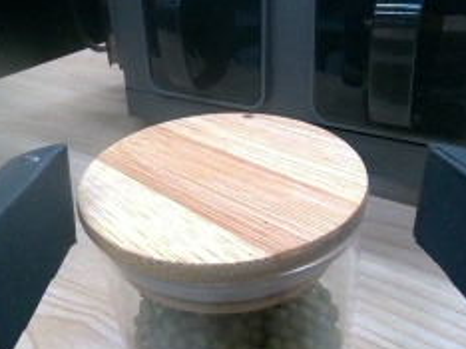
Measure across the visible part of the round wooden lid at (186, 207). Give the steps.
Physical size ≈ 6.5 cm
Edge pixels: (78, 207), (361, 207)
Size in the image = 361 - 78 = 283 px
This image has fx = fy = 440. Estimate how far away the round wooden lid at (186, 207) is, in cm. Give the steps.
Depth = focal length * physical size / size in the image = 440 * 6.5 / 283 = 10.1 cm
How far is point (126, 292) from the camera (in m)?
0.108
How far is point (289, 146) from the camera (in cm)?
13.1
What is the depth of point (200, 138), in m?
0.140
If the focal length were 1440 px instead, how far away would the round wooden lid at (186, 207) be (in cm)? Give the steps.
Depth = focal length * physical size / size in the image = 1440 * 6.5 / 283 = 33.1 cm
